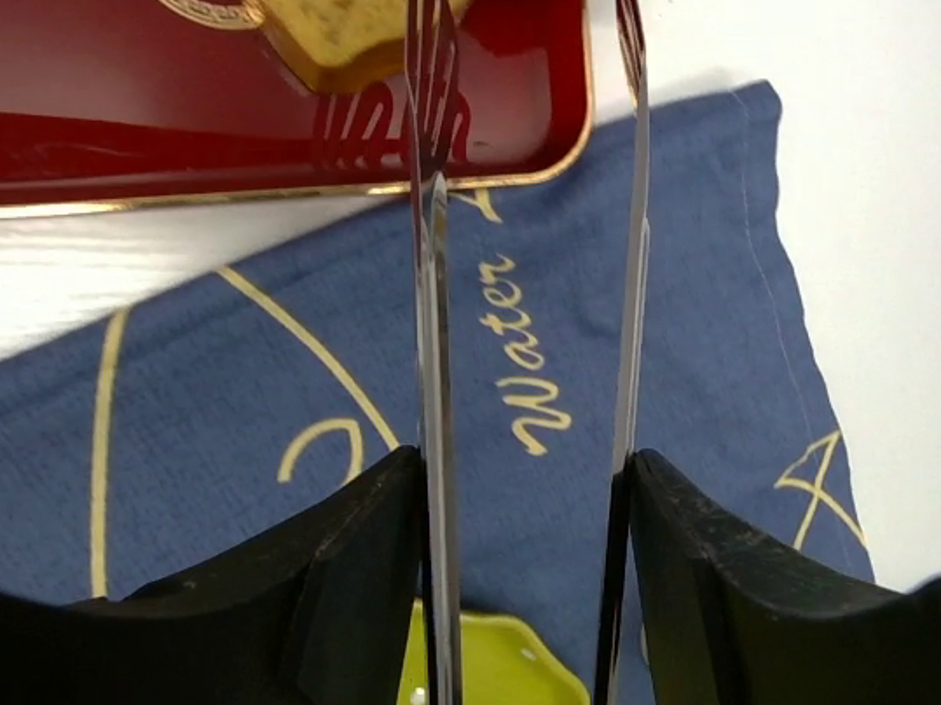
red tray in view ... YES.
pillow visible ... NO.
